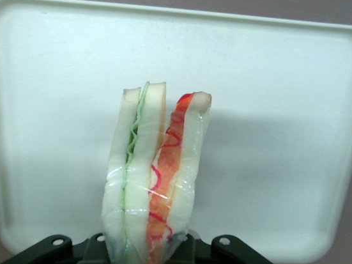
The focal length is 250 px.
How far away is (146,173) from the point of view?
0.385 ft

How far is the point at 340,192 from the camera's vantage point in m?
0.293

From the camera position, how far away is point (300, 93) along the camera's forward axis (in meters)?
0.263

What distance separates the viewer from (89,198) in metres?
0.268

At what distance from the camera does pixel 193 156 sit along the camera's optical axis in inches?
4.83

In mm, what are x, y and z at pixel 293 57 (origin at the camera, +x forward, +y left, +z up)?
(254, -118, 75)

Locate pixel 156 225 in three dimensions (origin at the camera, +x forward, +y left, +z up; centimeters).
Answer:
(10.5, 0.8, -4.0)

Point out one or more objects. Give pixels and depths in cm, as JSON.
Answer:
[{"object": "tray", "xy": [269, 142], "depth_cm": 27.1}, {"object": "sandwich", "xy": [153, 174], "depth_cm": 11.7}]

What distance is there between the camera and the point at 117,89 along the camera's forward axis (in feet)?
0.806

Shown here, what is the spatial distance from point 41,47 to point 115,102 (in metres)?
0.085

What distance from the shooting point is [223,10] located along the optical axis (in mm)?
240

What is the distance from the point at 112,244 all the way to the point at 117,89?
0.171 meters

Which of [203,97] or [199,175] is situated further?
[199,175]

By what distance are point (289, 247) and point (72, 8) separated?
1.170 feet

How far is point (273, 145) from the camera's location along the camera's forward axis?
27.3cm

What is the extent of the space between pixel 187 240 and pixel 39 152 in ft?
0.673

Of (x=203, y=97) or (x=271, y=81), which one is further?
(x=271, y=81)

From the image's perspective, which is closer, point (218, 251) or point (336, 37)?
point (218, 251)
